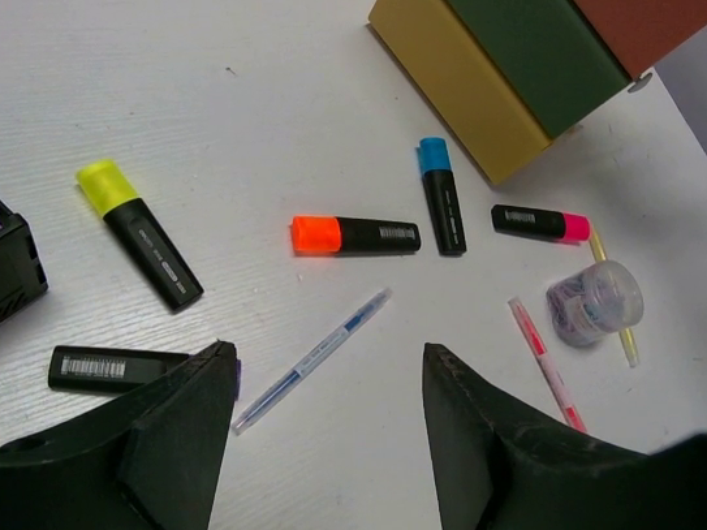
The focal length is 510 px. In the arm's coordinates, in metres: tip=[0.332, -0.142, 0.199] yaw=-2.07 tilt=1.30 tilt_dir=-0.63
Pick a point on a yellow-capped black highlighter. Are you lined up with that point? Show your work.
Yellow-capped black highlighter: at (137, 232)
Going straight down, the gripper lands at: (209, 433)
Offset right in the picture ≈ -0.060 m
Offset up in the picture ≈ 0.116 m
Picture right, in the arm's axes = (cos(yaw), sin(yaw)) = (cos(-2.07), sin(-2.07)) = (-0.479, -0.878)
Picture up, in the arm's axes = (-sin(yaw), cos(yaw)) = (0.878, -0.479)
Move = offset right × picture right + offset up × picture up = -0.060 × (-0.479, -0.878) + 0.116 × (0.878, -0.479) = (0.131, -0.003) m
New position = tip + move = (0.332, -0.142) + (0.131, -0.003) = (0.463, -0.145) m
Length of the move = √(0.131² + (-0.003)²) = 0.131 m
Lined up (within 0.02 m)? 0.131 ≥ 0.02, so no
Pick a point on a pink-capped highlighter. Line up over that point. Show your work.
Pink-capped highlighter: at (538, 223)
Going straight down, the gripper lands at: (209, 433)
Offset right in the picture ≈ 0.272 m
Offset up in the picture ≈ 0.199 m
Picture right, in the arm's axes = (cos(yaw), sin(yaw)) = (cos(-2.07), sin(-2.07)) = (-0.479, -0.878)
Picture up, in the arm's axes = (-sin(yaw), cos(yaw)) = (0.878, -0.479)
Move = offset right × picture right + offset up × picture up = 0.272 × (-0.479, -0.878) + 0.199 × (0.878, -0.479) = (0.044, -0.334) m
New position = tip + move = (0.332, -0.142) + (0.044, -0.334) = (0.376, -0.476) m
Length of the move = √(0.044² + (-0.334)²) = 0.337 m
Lined up to begin with (within 0.02 m)? 0.337 ≥ 0.02, so no
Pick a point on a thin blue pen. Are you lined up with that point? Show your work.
Thin blue pen: at (311, 360)
Going straight down, the gripper lands at: (209, 433)
Offset right in the picture ≈ 0.064 m
Offset up in the picture ≈ 0.052 m
Picture right, in the arm's axes = (cos(yaw), sin(yaw)) = (cos(-2.07), sin(-2.07)) = (-0.479, -0.878)
Picture up, in the arm's axes = (-sin(yaw), cos(yaw)) = (0.878, -0.479)
Move = offset right × picture right + offset up × picture up = 0.064 × (-0.479, -0.878) + 0.052 × (0.878, -0.479) = (0.015, -0.081) m
New position = tip + move = (0.332, -0.142) + (0.015, -0.081) = (0.347, -0.223) m
Length of the move = √(0.015² + (-0.081)²) = 0.082 m
Lined up (within 0.02 m)? 0.082 ≥ 0.02, so no
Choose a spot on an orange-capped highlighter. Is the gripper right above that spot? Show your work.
Orange-capped highlighter: at (356, 235)
Going straight down, the gripper lands at: (209, 433)
Offset right in the picture ≈ 0.089 m
Offset up in the picture ≈ 0.145 m
Picture right, in the arm's axes = (cos(yaw), sin(yaw)) = (cos(-2.07), sin(-2.07)) = (-0.479, -0.878)
Picture up, in the arm's axes = (-sin(yaw), cos(yaw)) = (0.878, -0.479)
Move = offset right × picture right + offset up × picture up = 0.089 × (-0.479, -0.878) + 0.145 × (0.878, -0.479) = (0.085, -0.148) m
New position = tip + move = (0.332, -0.142) + (0.085, -0.148) = (0.417, -0.290) m
Length of the move = √(0.085² + (-0.148)²) = 0.171 m
Lined up (within 0.02 m)? 0.171 ≥ 0.02, so no
